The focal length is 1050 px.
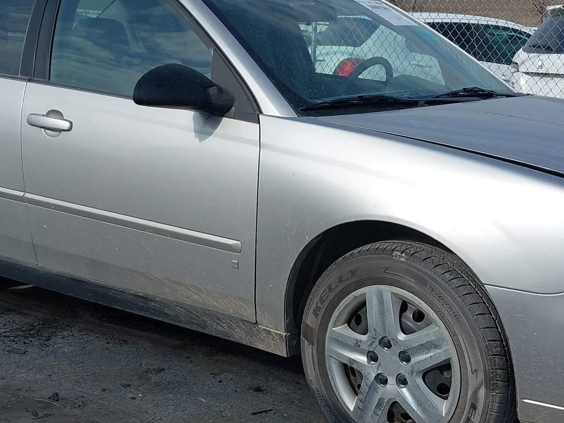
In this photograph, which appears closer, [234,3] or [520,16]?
[234,3]

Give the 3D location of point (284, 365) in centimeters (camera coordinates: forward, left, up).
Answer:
(452, -1, -66)

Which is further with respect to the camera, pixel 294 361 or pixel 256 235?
pixel 294 361

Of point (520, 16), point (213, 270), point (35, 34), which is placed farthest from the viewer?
point (520, 16)

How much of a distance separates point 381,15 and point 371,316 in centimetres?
177

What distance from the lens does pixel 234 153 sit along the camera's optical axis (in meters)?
3.75

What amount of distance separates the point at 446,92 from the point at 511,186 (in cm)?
123

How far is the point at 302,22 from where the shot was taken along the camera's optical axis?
427 cm

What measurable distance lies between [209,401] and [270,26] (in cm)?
147

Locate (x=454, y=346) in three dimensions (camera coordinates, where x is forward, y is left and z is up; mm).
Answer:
(3230, -532, -416)

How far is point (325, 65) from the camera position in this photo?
162 inches

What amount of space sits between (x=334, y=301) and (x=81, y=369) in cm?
139

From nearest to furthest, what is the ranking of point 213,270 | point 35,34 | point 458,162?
point 458,162
point 213,270
point 35,34

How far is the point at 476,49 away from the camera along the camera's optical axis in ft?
36.9

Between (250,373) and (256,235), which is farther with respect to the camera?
(250,373)

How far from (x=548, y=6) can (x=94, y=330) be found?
18.0 feet

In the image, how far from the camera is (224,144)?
3.78m

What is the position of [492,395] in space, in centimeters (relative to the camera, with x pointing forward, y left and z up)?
(318, -64, -56)

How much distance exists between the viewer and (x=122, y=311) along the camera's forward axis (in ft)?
17.0

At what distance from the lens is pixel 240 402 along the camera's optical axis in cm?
406

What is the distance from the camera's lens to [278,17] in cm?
420

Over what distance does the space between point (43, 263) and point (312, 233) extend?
1.49 meters

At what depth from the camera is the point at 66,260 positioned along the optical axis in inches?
173
